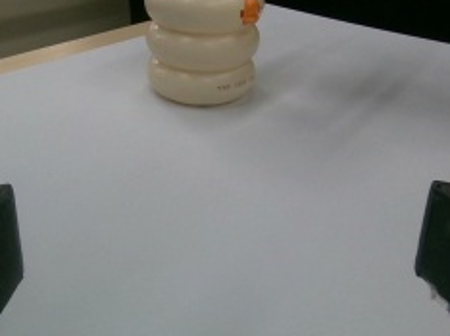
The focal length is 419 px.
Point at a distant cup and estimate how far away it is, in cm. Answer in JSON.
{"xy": [203, 35], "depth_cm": 33.9}
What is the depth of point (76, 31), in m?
1.735
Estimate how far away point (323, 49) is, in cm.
51.6
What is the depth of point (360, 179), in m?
0.290
